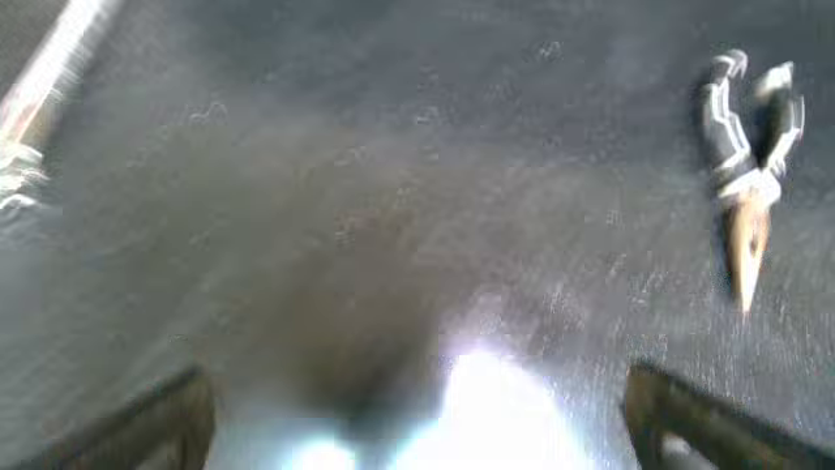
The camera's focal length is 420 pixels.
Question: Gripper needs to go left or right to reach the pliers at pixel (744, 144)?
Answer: Right.

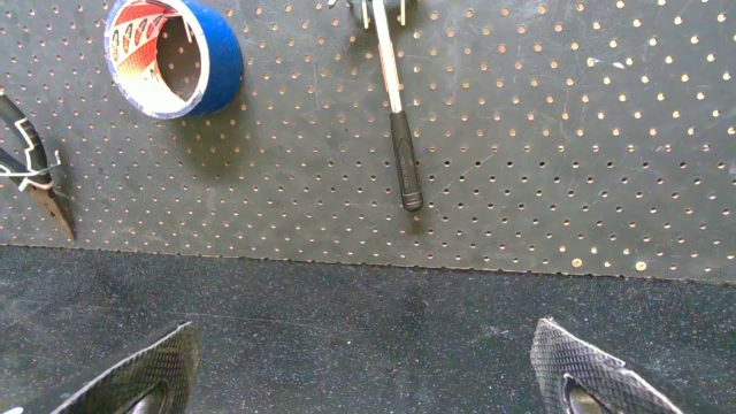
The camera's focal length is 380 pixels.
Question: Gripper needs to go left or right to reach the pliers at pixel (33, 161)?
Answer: Left.

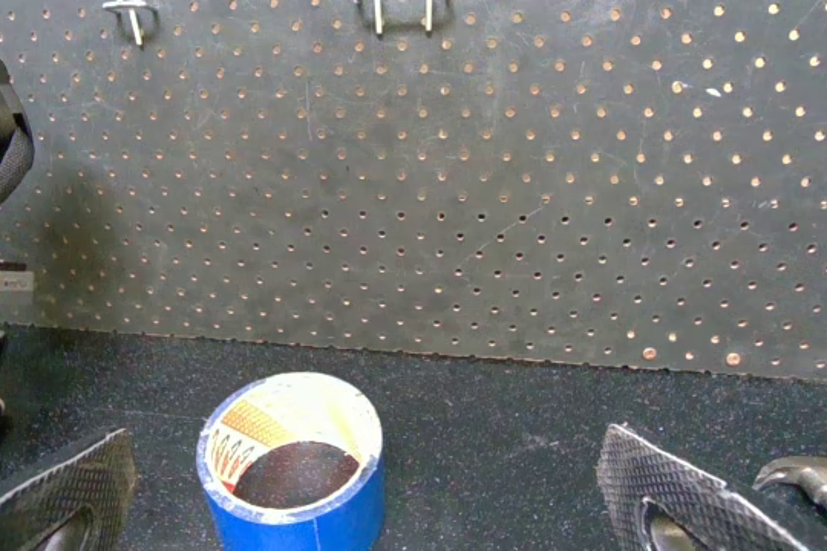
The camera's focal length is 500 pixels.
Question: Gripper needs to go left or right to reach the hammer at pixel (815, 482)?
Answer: Right.

